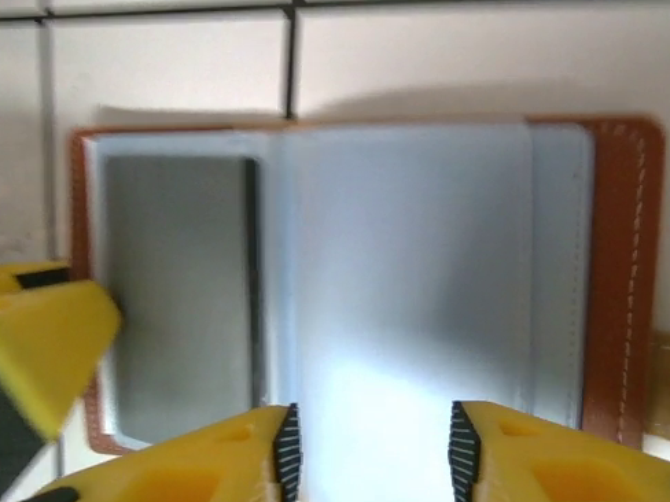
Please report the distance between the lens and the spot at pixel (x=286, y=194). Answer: 12.8 cm
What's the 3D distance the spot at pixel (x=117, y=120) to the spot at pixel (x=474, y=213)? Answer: 11.9 cm
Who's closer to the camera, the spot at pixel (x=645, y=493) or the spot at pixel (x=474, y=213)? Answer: The spot at pixel (x=645, y=493)
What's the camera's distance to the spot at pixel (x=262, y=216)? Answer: 13.2 cm
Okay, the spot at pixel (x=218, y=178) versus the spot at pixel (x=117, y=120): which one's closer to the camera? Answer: The spot at pixel (x=218, y=178)
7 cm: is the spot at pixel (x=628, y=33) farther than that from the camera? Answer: Yep
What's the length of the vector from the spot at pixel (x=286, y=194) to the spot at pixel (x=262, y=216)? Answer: 0.9 cm
